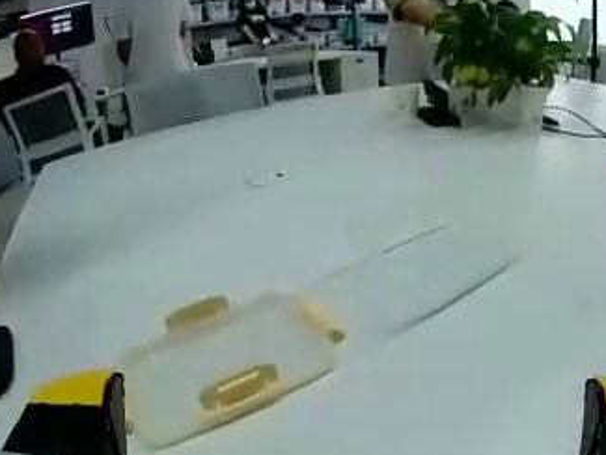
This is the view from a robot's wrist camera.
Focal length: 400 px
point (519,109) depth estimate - 0.77 meters
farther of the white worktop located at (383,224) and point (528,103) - point (528,103)
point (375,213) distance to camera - 0.51 meters
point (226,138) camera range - 0.92 meters
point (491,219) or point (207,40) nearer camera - point (491,219)
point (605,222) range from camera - 0.42 meters
